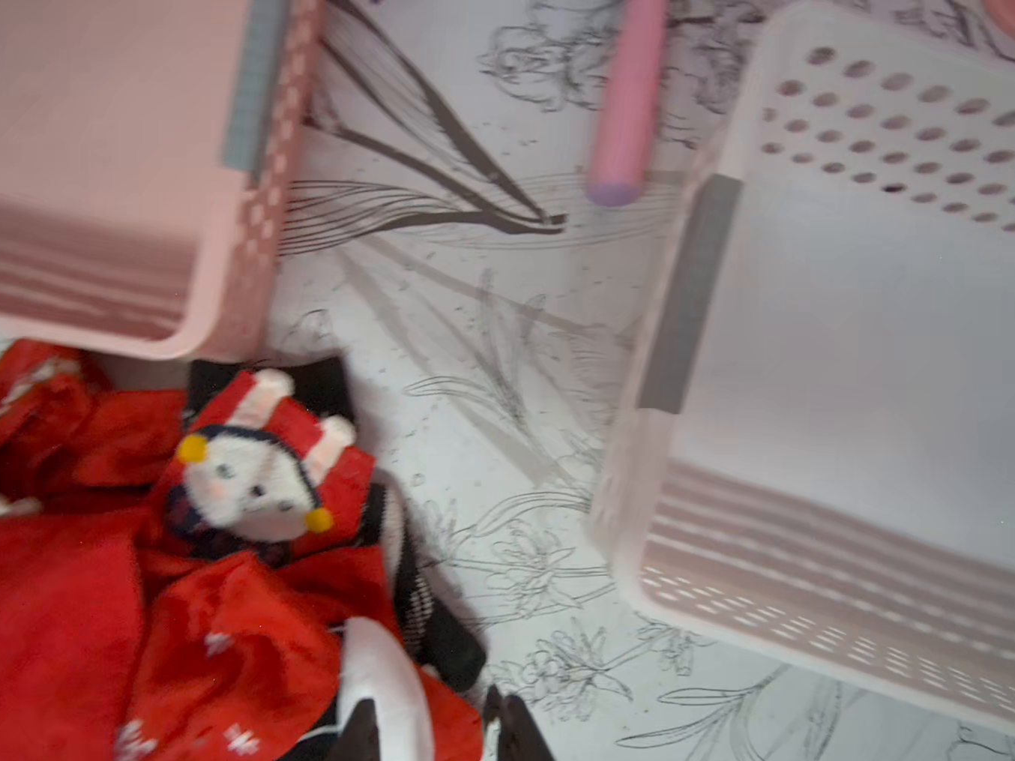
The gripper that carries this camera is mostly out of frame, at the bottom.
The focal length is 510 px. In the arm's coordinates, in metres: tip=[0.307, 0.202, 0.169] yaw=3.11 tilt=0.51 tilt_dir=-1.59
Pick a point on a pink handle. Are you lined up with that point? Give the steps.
Pink handle: pixel (627, 104)
Going straight down, the gripper lands at: (441, 565)
Offset right in the image ~ 0.086 m
Offset up in the image ~ 0.204 m
Image right, in the arm's axes = (cos(yaw), sin(yaw)) = (cos(3.11), sin(3.11)) = (-1.000, 0.032)
Image up, in the arm's axes = (-sin(yaw), cos(yaw)) = (-0.032, -1.000)
Move = offset right * image right + offset up * image up = 0.086 * (-1.000, 0.032) + 0.204 * (-0.032, -1.000) = (-0.093, -0.201) m
Target = tip + move = (0.307, 0.202) + (-0.093, -0.201) = (0.214, 0.001) m
Length of the move = sqrt((-0.093)**2 + (-0.201)**2) = 0.221 m
Lined up (within 0.02 m)? 0.221 >= 0.02, so no
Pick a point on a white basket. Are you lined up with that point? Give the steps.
White basket: pixel (882, 498)
Going straight down, the gripper lands at: (441, 565)
Offset right in the image ~ 0.220 m
Offset up in the image ~ 0.034 m
Image right, in the arm's axes = (cos(yaw), sin(yaw)) = (cos(3.11), sin(3.11)) = (-1.000, 0.032)
Image up, in the arm's axes = (-sin(yaw), cos(yaw)) = (-0.032, -1.000)
Move = offset right * image right + offset up * image up = 0.220 * (-1.000, 0.032) + 0.034 * (-0.032, -1.000) = (-0.221, -0.027) m
Target = tip + move = (0.307, 0.202) + (-0.221, -0.027) = (0.086, 0.175) m
Length of the move = sqrt((-0.221)**2 + (-0.027)**2) = 0.223 m
Lined up (within 0.02 m)? 0.223 >= 0.02, so no
